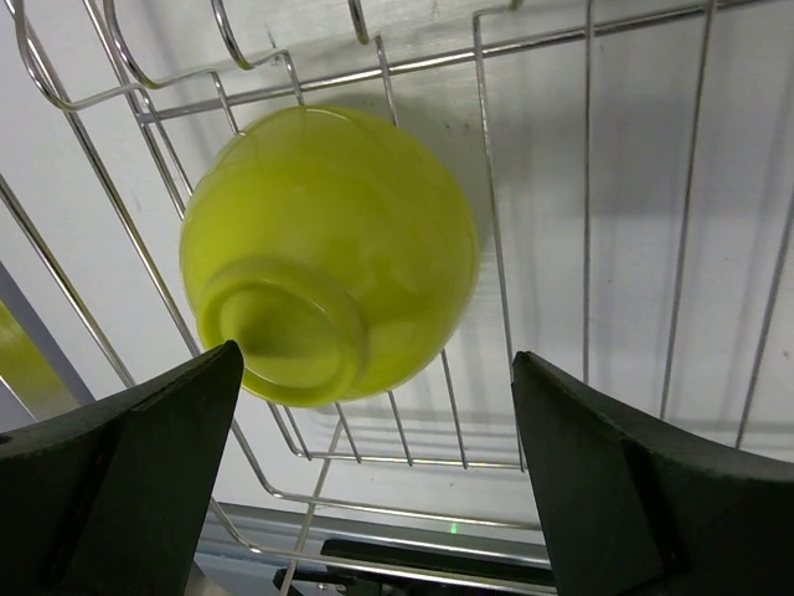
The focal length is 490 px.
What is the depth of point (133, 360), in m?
0.317
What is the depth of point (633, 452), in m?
0.075
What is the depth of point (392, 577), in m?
0.370
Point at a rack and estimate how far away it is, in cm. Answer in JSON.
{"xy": [137, 86], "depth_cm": 18.8}
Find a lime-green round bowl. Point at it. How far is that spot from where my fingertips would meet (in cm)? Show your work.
Where the fingertips would meet: pixel (375, 359), depth ≈ 14.9 cm
Lime-green round bowl: pixel (329, 253), depth ≈ 13.4 cm
Forward = object depth - fingertip depth = 13.4 - 14.9 = -1.5 cm
Right of the fingertips ≈ -1.2 cm
Down from the fingertips ≈ -3.1 cm
Total distance = √(forward² + right² + down²) = √((-1.5)² + (-1.2)² + (-3.1)²) = 3.6 cm
